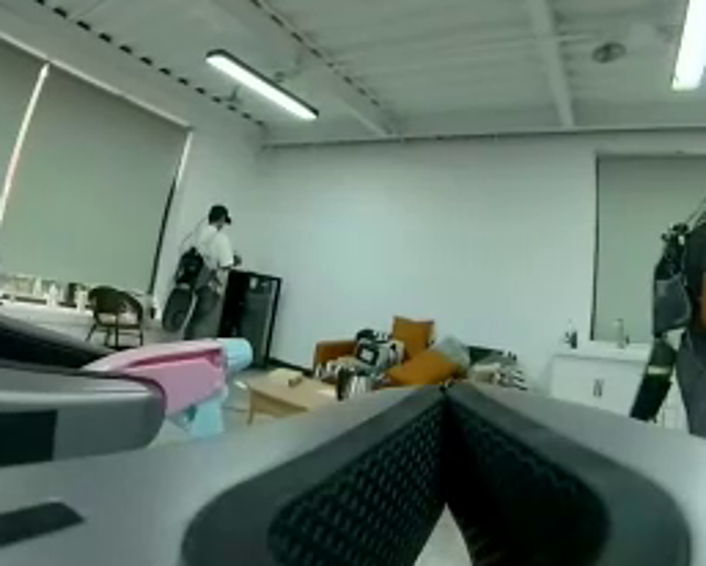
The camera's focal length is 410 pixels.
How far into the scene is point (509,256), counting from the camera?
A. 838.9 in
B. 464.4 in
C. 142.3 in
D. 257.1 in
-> C
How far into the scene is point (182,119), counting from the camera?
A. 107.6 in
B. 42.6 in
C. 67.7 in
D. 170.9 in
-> D
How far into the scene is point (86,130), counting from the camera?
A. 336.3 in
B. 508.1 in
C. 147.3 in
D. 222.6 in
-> C
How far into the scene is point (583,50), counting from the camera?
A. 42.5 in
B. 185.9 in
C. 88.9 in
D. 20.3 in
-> C
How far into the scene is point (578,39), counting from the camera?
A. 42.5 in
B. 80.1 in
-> B
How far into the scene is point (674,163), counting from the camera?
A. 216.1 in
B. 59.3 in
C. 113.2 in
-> C
